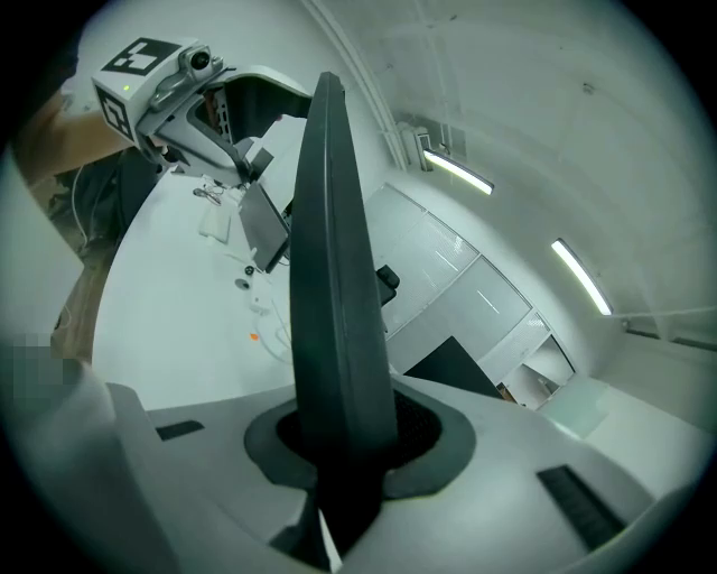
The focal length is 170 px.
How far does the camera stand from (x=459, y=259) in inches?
100.20

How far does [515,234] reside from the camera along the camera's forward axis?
2.161 metres

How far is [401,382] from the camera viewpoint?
0.092 meters

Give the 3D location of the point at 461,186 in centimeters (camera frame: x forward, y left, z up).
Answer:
(262.6, -185.7, 195.5)

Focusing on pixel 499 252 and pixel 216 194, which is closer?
pixel 216 194

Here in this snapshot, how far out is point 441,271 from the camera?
2.643 m

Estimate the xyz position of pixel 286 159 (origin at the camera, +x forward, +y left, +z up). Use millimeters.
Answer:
(2037, 1139, 1959)

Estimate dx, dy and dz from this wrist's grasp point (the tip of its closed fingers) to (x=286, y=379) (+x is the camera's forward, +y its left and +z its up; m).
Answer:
(0.392, 0.246, -0.244)

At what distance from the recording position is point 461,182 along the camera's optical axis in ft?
8.638

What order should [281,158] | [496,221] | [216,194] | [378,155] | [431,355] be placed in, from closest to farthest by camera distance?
[431,355] < [216,194] < [281,158] < [496,221] < [378,155]

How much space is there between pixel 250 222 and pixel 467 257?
2909mm

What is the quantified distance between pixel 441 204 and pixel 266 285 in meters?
3.193

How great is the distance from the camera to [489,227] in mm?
2374

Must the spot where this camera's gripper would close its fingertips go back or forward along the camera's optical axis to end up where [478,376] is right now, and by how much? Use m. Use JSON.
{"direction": "forward", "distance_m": 0.344}

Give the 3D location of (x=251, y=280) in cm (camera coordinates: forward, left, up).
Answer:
(70.9, 51.9, 4.5)

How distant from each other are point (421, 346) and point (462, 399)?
9.378ft

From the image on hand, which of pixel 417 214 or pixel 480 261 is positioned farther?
pixel 417 214

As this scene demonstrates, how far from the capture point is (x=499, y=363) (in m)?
2.090

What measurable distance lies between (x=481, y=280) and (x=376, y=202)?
8.188 ft

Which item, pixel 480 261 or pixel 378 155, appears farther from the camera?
pixel 378 155

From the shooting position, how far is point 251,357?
0.460m

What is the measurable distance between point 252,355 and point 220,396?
173 mm

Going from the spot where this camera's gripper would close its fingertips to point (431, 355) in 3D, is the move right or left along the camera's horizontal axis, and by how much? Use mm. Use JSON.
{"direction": "right", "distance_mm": 246}

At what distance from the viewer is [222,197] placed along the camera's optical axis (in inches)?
38.42

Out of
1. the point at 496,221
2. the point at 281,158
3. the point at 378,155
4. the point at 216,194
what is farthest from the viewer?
the point at 378,155

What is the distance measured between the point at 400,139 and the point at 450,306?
3163 mm

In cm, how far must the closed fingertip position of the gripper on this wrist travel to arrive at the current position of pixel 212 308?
60.6
